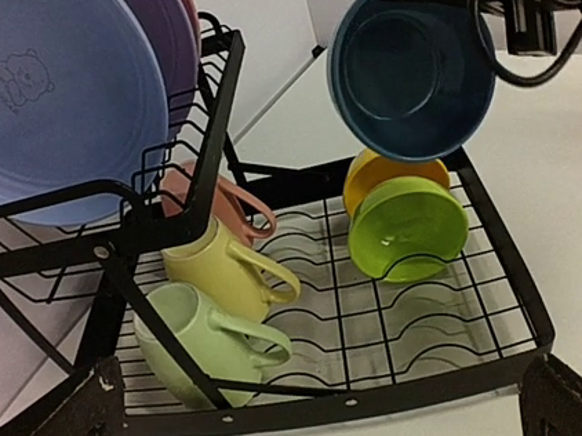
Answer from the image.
Which side edge of the image, left or right, would the green bowl at (408, 228) reach if pushed sideways along the longest route out?
left
Which direction, left or right, would you tug the blue bowl at (413, 76) to get it nearer the middle of the image?
left
